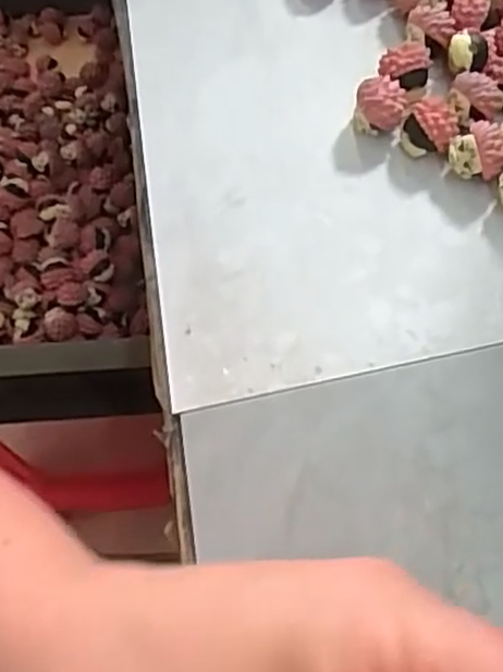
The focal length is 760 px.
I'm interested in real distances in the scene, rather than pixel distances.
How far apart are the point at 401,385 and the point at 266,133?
0.11 metres

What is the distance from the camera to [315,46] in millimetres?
297

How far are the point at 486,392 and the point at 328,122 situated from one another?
11.7 centimetres

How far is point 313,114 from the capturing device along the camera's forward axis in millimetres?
282

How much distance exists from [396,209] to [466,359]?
6.0cm

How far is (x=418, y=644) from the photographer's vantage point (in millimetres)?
152

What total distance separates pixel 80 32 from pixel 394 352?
0.59 m

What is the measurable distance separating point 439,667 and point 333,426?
96mm

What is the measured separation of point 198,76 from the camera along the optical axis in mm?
294

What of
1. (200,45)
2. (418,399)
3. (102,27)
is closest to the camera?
(418,399)

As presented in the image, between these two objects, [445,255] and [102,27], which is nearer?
[445,255]

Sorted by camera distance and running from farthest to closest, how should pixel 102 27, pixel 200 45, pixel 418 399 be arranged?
pixel 102 27 > pixel 200 45 > pixel 418 399

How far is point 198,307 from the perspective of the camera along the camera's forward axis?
0.26m

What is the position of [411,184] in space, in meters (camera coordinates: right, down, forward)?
(0.058, -0.056, 0.268)

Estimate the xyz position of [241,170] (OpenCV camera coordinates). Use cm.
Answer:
(-0.4, -6.1, 27.5)

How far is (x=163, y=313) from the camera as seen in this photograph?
10.22 inches

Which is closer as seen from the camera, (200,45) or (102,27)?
(200,45)

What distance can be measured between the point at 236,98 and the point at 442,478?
0.526ft

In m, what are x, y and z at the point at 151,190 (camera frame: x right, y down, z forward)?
(-0.036, -0.054, 0.279)

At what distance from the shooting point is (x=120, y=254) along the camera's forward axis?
0.56m

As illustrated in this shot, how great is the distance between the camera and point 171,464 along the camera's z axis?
247 millimetres

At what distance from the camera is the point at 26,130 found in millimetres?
633
